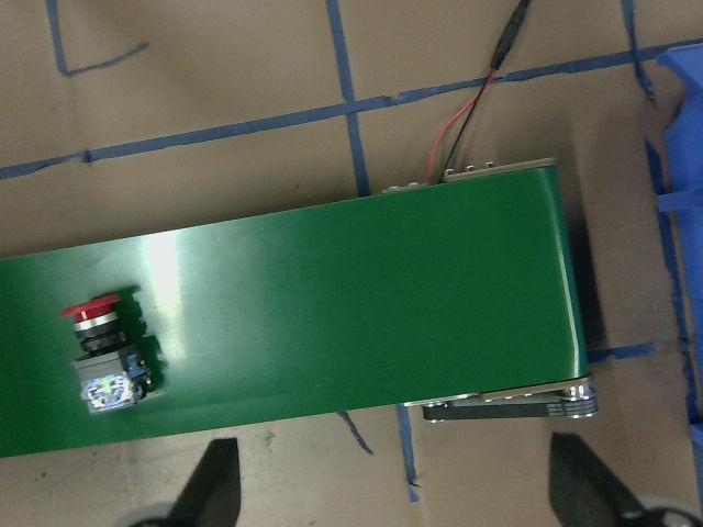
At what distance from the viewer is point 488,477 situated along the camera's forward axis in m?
0.436

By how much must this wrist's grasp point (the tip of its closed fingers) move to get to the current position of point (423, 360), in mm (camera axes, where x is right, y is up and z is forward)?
(38, -11, 202)

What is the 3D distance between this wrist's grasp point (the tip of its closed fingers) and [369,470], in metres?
0.308

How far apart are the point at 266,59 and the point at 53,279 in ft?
0.799

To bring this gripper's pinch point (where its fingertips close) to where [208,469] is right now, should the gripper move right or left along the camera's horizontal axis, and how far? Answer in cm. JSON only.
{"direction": "left", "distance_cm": 4.8}

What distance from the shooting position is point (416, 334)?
0.363m

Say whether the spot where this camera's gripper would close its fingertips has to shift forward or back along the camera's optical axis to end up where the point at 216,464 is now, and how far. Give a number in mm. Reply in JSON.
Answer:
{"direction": "back", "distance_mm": 33}

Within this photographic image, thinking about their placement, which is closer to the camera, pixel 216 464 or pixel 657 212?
pixel 216 464

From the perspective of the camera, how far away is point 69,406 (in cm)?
38.3

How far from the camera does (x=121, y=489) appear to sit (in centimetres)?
45.8

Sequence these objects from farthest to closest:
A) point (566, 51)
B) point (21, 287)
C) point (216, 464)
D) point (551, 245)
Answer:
point (566, 51) > point (21, 287) > point (551, 245) > point (216, 464)

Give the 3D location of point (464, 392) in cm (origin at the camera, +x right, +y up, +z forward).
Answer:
(7.8, -9.1, 36.0)

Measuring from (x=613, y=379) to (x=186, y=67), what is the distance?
0.447 metres

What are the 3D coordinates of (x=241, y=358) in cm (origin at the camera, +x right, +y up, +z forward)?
(-8.2, -6.9, 37.2)

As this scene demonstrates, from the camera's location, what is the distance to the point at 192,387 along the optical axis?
1.232ft

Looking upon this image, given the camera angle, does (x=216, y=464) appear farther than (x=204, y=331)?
No

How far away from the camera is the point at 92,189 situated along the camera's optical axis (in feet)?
1.467

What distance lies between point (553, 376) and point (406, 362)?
101 mm

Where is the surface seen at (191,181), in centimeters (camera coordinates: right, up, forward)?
(-14.0, 7.1, 44.1)

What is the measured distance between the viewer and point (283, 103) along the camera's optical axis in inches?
17.07

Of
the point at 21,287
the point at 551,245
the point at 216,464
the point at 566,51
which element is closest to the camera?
the point at 216,464

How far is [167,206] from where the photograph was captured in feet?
1.455

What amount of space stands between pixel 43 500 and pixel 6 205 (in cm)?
26.9

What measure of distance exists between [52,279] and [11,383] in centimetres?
8.8

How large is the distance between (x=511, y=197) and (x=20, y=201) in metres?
0.417

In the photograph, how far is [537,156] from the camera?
42.1 cm
